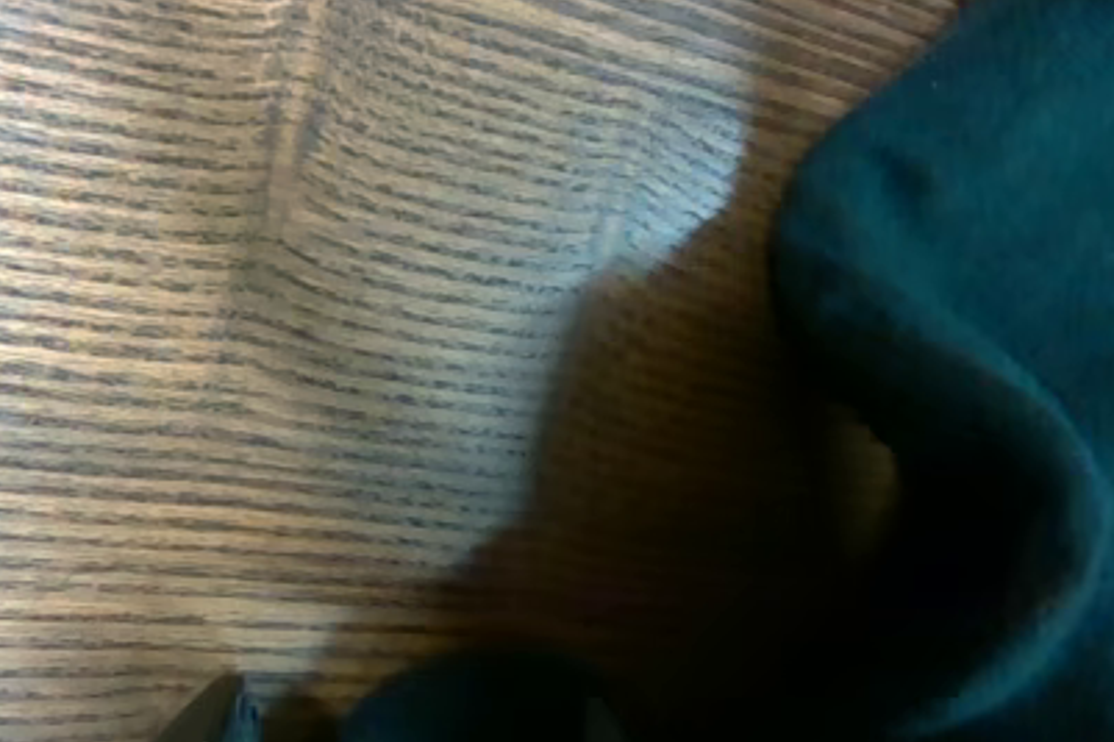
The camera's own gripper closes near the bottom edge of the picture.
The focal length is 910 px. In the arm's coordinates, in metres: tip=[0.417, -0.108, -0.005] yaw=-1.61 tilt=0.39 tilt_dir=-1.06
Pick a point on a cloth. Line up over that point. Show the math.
Cloth: at (1040, 732)
Where the gripper would land: (391, 674)
Offset right in the picture ≈ 0.066 m
Offset up in the picture ≈ -0.003 m
Picture right, in the arm's axes = (cos(yaw), sin(yaw)) = (cos(-1.61), sin(-1.61)) = (-0.039, -0.999)
Picture up, in the arm's axes = (-sin(yaw), cos(yaw)) = (0.999, -0.039)
Move = offset right × picture right + offset up × picture up = 0.066 × (-0.039, -0.999) + (-0.003) × (0.999, -0.039) = (-0.006, -0.066) m
Target = tip + move = (0.417, -0.108) + (-0.006, -0.066) = (0.411, -0.174) m
Distance to move = √((-0.006)² + (-0.066)²) = 0.066 m
Lined up before moving (within 0.02 m)? 0.066 ≥ 0.02, so no
